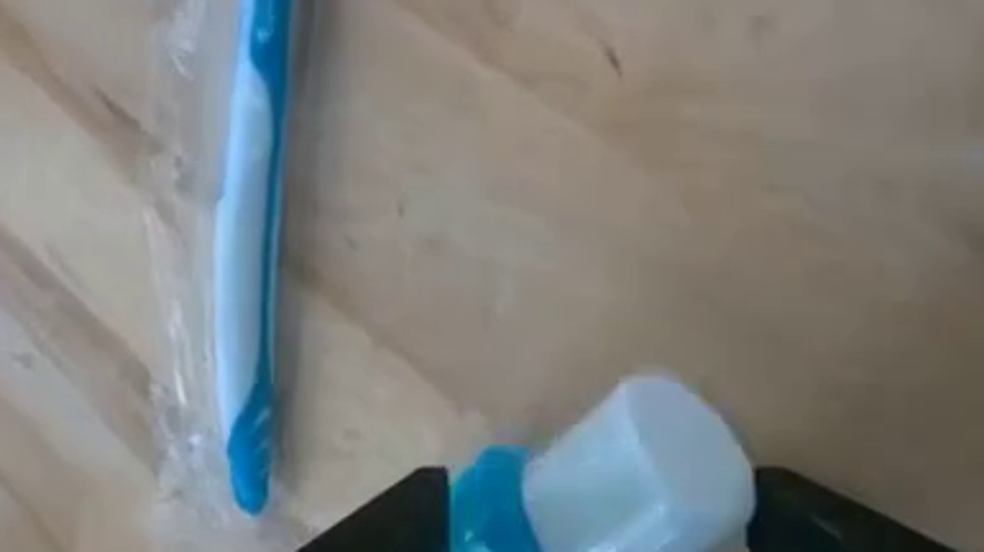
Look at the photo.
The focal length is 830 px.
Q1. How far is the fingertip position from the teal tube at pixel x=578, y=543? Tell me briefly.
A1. The distance from the fingertips to the teal tube at pixel x=578, y=543 is 0.7cm.

